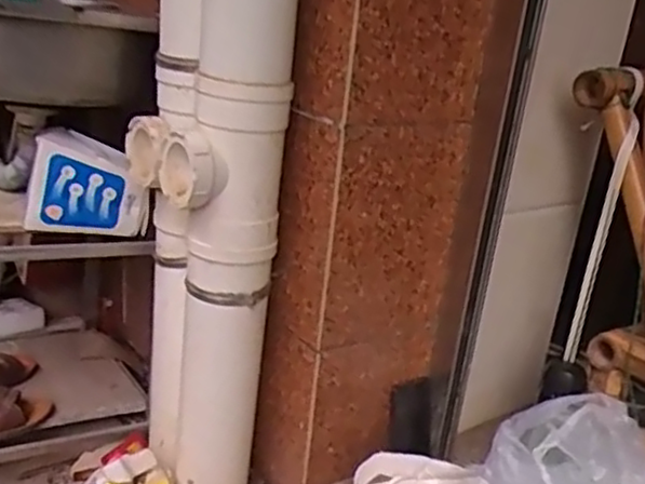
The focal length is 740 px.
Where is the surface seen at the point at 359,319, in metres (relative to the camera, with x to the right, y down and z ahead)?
(0.051, 0.107, 1.022)

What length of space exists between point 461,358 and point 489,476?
180 mm

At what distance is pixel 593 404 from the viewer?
1.000m

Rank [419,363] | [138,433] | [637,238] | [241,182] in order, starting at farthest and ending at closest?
[138,433] > [419,363] > [637,238] > [241,182]

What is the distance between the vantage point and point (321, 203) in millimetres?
954

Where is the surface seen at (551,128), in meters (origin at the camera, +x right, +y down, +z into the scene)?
(0.333, -0.164, 1.096)

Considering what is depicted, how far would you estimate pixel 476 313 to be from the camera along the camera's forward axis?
1094mm

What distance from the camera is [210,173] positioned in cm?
87.8

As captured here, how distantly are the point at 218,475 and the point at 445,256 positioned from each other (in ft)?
1.491

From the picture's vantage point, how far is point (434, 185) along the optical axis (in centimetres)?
101.5

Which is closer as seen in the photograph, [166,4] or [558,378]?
[166,4]

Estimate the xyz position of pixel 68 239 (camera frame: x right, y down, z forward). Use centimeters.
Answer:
(-40.3, -0.3, 118.4)

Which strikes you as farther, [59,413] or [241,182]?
[59,413]

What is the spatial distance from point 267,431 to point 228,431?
3.76 inches

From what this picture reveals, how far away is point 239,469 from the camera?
1067 mm

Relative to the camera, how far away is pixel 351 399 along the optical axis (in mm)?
1068

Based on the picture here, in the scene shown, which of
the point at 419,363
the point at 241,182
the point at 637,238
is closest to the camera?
the point at 241,182

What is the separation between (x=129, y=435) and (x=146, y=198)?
41.7 cm

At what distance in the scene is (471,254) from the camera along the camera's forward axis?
1.053 m

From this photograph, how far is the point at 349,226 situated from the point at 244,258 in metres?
0.139

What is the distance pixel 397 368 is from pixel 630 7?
64.0cm

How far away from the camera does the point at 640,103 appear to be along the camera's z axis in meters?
1.090

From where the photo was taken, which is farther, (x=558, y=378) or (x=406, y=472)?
(x=558, y=378)
